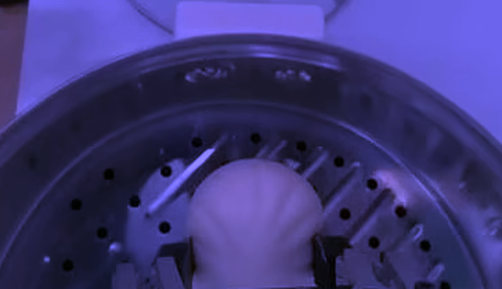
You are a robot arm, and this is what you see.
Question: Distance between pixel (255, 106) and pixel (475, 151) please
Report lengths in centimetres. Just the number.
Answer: 11.4

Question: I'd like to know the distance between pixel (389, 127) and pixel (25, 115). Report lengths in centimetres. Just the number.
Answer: 17.6

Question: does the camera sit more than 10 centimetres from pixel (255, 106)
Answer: Yes.

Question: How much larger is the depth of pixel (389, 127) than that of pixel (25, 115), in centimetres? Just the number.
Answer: 4.9

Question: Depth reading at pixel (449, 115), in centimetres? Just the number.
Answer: 20.6

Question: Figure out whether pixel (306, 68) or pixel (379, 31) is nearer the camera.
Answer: pixel (306, 68)

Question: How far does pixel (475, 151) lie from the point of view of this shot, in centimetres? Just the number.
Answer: 20.6

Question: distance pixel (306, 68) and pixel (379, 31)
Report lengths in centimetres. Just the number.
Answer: 25.8

